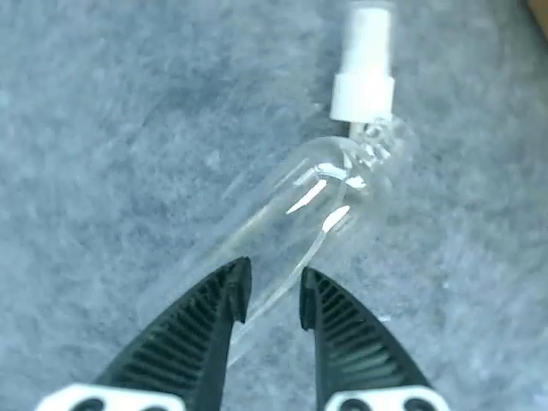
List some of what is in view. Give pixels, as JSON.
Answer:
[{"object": "clear bottle", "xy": [342, 187]}]

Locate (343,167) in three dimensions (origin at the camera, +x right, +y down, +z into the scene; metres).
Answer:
(0.021, -0.013, 0.133)

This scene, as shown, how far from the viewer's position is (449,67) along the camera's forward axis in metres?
0.128

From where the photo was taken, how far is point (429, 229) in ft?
0.435

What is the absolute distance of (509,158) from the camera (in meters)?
0.128

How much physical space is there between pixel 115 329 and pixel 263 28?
0.122m

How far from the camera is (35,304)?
0.149m

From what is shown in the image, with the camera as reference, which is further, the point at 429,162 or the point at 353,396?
the point at 429,162

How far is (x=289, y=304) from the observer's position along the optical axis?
13.9cm

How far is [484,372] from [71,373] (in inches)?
5.99

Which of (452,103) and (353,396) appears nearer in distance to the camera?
(353,396)

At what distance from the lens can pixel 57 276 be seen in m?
0.147

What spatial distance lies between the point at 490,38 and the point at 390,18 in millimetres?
33

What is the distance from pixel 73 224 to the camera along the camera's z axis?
0.145 metres

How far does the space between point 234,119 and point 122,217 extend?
55 mm

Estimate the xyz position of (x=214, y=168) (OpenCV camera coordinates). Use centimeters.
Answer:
(-2.5, -1.3, 13.8)

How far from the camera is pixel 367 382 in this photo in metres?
0.087
